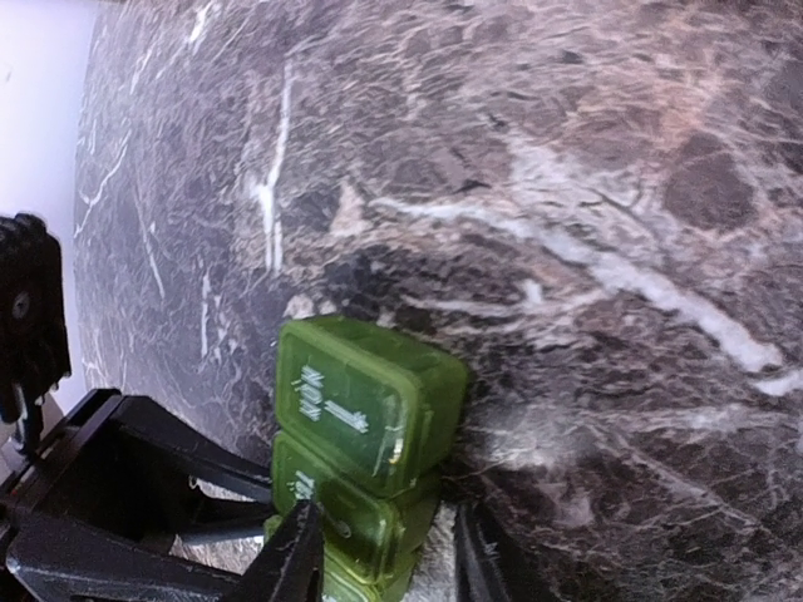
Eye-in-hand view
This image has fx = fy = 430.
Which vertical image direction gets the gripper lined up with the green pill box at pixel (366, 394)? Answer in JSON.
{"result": "up"}
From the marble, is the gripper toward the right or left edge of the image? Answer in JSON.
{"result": "left"}
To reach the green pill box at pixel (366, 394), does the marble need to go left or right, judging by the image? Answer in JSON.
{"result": "left"}
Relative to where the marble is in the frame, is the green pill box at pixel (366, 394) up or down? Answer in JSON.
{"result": "down"}
